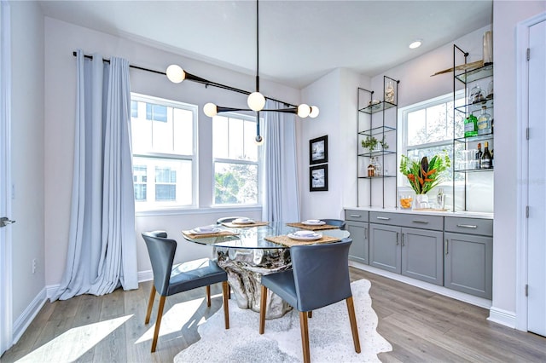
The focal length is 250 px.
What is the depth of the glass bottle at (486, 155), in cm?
261.7
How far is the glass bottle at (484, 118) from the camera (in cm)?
262.5
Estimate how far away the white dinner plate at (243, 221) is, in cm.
274.6
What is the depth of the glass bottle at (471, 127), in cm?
273.0
